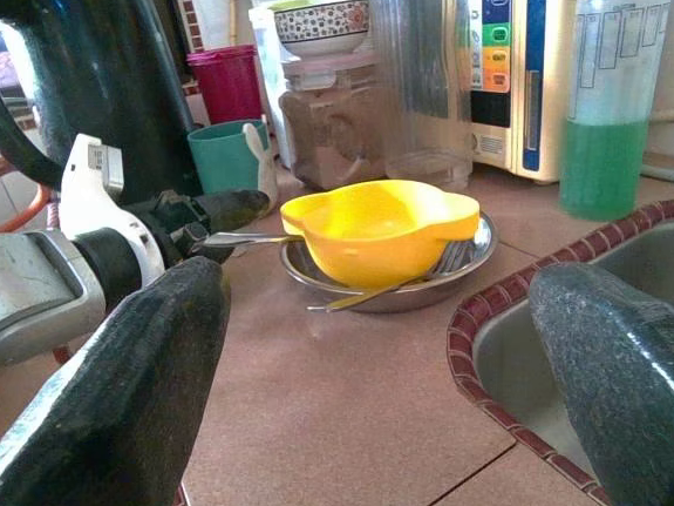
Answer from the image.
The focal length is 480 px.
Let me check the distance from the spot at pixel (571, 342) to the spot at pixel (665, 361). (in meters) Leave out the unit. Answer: 0.021
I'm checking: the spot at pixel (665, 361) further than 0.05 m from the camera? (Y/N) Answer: Y
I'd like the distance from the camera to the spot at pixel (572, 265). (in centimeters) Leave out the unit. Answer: 9.3
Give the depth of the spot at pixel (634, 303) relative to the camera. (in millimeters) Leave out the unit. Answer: 74
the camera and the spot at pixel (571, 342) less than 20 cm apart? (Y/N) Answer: Y
